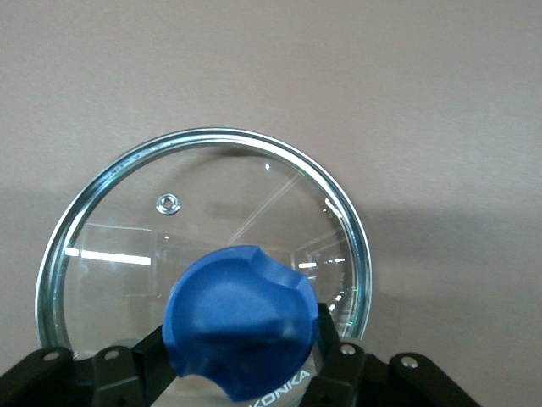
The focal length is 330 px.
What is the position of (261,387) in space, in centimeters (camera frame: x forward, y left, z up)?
(12.0, 0.5, -6.6)

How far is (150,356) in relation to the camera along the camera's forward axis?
112mm

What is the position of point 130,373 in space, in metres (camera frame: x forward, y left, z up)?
(0.098, 0.043, -0.050)

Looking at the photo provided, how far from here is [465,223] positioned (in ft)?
0.676

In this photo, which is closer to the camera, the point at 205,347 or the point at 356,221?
the point at 205,347

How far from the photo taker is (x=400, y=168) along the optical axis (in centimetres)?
20.4

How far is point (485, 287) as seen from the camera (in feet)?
0.684

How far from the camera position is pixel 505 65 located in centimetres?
20.1

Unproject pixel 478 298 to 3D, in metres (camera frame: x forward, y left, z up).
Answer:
(0.209, -0.131, -0.058)

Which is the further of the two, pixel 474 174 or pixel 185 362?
pixel 474 174

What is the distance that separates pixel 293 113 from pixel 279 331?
0.132 meters

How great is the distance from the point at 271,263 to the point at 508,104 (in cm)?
18.5

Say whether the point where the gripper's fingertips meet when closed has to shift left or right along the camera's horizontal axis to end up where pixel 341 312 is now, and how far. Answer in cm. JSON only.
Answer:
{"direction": "right", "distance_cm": 5.2}

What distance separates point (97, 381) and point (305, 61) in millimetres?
189

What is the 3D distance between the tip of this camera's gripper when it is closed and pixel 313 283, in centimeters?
5.5

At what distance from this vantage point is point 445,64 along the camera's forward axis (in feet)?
0.658

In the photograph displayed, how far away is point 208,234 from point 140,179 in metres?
0.053

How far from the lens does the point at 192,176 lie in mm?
197

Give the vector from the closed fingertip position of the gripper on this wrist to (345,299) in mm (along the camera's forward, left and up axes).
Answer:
(38, -55, 5)

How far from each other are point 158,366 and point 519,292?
219 mm

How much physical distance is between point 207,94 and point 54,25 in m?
0.102

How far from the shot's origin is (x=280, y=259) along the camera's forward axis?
0.672 ft

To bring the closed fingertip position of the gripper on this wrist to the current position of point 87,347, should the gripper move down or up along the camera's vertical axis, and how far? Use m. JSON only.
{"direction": "down", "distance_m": 0.026}

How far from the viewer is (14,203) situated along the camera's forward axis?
20.6 cm

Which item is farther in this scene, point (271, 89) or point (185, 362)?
point (271, 89)
